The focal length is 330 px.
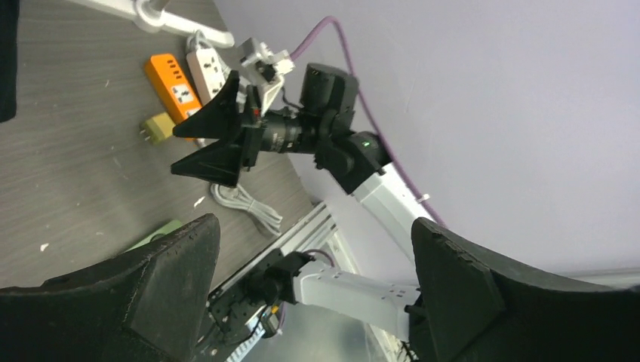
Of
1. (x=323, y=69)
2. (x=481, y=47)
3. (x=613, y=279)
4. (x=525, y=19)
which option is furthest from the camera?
(x=613, y=279)

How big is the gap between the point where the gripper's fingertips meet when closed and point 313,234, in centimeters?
67.2

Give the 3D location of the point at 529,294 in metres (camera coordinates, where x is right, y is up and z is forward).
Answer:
(0.042, -0.022, 0.065)

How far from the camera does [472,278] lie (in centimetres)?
8.9

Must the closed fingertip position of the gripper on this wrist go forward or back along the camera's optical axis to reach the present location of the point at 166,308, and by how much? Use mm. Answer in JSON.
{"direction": "back", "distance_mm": 52}

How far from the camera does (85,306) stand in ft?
0.210

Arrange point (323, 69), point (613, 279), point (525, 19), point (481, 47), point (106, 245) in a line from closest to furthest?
1. point (323, 69)
2. point (106, 245)
3. point (525, 19)
4. point (481, 47)
5. point (613, 279)

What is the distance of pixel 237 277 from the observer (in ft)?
2.031

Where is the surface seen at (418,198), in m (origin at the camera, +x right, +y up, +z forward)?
(0.124, -0.020, 0.410)

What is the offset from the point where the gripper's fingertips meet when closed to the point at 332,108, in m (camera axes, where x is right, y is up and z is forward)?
(0.018, 0.112, 0.265)

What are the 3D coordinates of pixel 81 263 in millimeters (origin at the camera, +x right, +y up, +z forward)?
(-330, -111, 446)

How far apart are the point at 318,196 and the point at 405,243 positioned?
0.492 metres

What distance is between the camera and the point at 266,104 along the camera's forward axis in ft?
1.268

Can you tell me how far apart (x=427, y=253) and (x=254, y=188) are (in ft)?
2.020

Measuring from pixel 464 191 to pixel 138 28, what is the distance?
0.710m

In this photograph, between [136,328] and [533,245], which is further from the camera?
[533,245]

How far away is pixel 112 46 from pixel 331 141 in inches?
17.06

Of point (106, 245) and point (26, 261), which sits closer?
point (26, 261)

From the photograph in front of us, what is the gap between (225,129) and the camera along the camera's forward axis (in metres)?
0.453

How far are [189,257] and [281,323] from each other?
61.6 centimetres

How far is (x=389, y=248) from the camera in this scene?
0.831m

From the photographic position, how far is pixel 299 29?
0.708 metres

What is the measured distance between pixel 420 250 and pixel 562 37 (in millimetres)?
573

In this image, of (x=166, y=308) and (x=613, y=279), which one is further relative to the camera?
(x=613, y=279)

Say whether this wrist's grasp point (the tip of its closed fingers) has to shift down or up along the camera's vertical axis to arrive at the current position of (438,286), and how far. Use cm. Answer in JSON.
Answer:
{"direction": "down", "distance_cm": 1.9}

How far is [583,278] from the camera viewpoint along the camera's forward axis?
0.628 m

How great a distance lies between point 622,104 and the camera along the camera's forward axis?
513 mm
